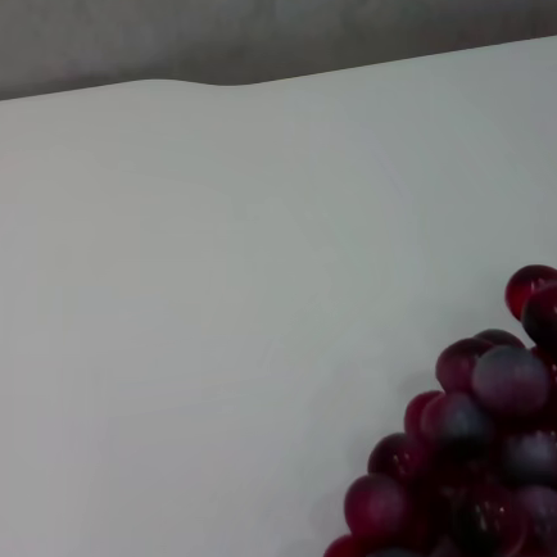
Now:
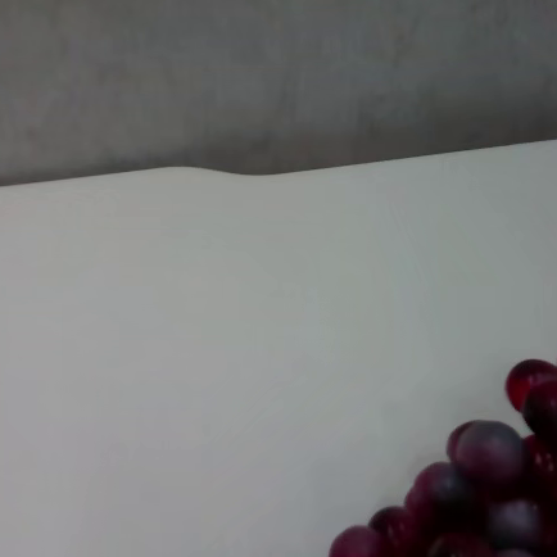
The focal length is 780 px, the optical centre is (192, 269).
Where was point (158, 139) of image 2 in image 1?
[127, 49]
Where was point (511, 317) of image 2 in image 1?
[503, 225]
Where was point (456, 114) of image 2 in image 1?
[445, 11]
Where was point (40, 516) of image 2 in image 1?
[11, 452]
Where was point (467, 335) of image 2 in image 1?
[458, 246]
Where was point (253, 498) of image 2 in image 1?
[234, 424]
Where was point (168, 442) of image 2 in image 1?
[145, 370]
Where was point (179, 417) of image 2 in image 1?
[155, 344]
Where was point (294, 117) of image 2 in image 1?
[272, 20]
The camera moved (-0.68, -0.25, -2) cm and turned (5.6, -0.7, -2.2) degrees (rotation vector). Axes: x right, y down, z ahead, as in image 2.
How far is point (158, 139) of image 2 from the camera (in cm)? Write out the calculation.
Match in image 1: (127, 49)
Lens distortion: small
With the camera's turn undone = (127, 49) rotated by (-5.6, 0.7, 2.2) degrees = (145, 127)
Parallax in x = 145 - 158 = -13 px
Pixels from centre = 145 - 192 = -47 px
Depth = (focal length * move right - pixels from centre * move ahead) / parallax = (780 * (-0.68) - (-47) * (-2)) / (-13) = (-530.4 - 94) / (-13) = -624.4 / (-13) = 48.0 cm
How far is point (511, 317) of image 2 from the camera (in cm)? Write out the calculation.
Match in image 1: (503, 225)
Lens distortion: small
With the camera's turn undone = (503, 225) rotated by (-5.6, 0.7, 2.2) degrees = (514, 313)
Parallax in y = 313 - 317 = -4 px, too small to triangulate
Depth: about 34.6 cm
